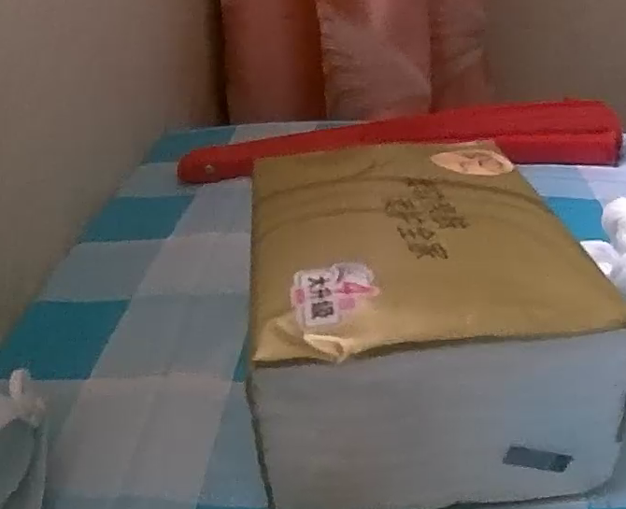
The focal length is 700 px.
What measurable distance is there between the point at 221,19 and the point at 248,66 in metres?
0.067

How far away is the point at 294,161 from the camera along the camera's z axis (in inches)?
9.70

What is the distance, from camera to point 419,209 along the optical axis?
199 millimetres

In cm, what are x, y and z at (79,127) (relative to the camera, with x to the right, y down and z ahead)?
(-12.4, -7.2, 35.6)

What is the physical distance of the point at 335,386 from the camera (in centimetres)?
14.9

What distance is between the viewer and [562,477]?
168 millimetres

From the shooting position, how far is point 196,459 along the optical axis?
0.200m

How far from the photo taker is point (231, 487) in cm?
18.8

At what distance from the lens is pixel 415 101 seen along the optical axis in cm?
54.0

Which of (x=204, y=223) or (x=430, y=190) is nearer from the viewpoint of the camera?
(x=430, y=190)

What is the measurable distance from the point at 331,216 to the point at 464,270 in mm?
47

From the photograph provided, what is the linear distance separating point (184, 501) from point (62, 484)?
4.2 centimetres

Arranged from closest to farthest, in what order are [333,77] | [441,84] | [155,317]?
[155,317] < [333,77] < [441,84]

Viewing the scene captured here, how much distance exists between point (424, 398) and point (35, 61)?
25.1 centimetres

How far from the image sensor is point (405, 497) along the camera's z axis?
0.167 m

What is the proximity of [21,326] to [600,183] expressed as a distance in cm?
31.4

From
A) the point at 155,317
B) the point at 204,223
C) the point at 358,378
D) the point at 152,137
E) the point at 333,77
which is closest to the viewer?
the point at 358,378

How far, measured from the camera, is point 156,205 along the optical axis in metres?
0.375

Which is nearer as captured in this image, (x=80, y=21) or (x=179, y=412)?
(x=179, y=412)

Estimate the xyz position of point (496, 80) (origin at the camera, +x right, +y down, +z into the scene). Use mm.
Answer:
(289, -293, 1094)

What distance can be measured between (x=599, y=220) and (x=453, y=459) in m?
0.214

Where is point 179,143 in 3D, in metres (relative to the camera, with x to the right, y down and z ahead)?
(-0.091, -0.078, 0.469)

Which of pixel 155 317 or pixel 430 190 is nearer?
pixel 430 190
